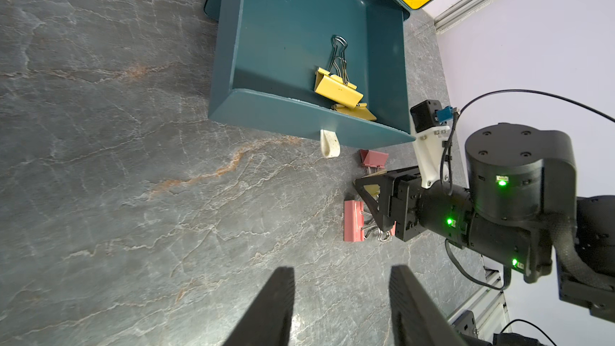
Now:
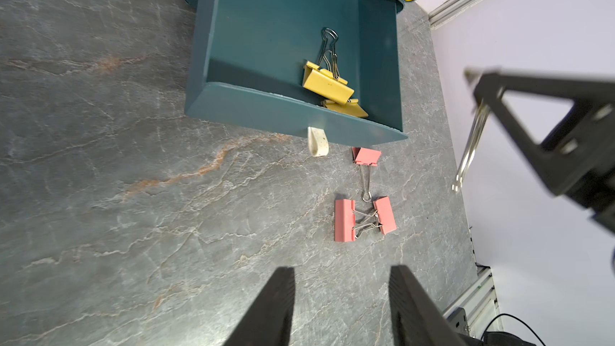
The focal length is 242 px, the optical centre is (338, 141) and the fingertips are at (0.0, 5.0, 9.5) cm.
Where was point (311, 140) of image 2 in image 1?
[323, 143]
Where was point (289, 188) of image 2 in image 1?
[301, 189]
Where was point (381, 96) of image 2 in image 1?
[389, 100]
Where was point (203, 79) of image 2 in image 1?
[229, 86]
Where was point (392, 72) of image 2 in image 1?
[400, 77]
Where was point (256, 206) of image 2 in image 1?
[270, 206]
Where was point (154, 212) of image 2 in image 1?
[176, 210]
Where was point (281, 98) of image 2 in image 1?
[298, 103]
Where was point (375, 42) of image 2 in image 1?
[382, 48]
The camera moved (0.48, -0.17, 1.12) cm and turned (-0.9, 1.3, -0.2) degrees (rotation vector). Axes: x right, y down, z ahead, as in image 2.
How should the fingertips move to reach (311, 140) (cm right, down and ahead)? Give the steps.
Match in image 1: (323, 143)
Lens distortion: small
With the camera's turn undone = (323, 143) rotated by (0.9, -1.3, 0.2) degrees = (317, 139)
Shift in x = 317 − 311 = 6 px, too small to triangulate
Depth by eye ≈ 20.2 cm
Right of the camera = (x − centre x) × depth ÷ focal length = (311 − 338) × 20.2 ÷ 242 = -2.3 cm
Down from the camera = (y − centre y) × depth ÷ focal length = (140 − 141) × 20.2 ÷ 242 = -0.1 cm
Offset = (right, down, depth) − fingertips = (-2.3, -0.1, 20.2) − (0.0, 5.0, 9.5) = (-2.3, -5.1, 10.7) cm
Between the fingers? no
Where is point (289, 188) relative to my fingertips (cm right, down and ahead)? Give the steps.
Match in image 1: (301, 189)
Lens distortion: small
With the camera's turn undone = (301, 189) rotated by (0.9, -1.3, 0.2) degrees = (295, 185)
Shift in x = 295 − 289 = 6 px, too small to triangulate
Depth by eye ≈ 29.4 cm
Right of the camera ≈ -5.9 cm
Down from the camera ≈ 5.4 cm
Offset = (right, down, depth) − fingertips = (-5.9, 5.4, 29.4) − (0.0, 5.0, 9.5) = (-5.9, 0.4, 19.9) cm
Between the fingers? no
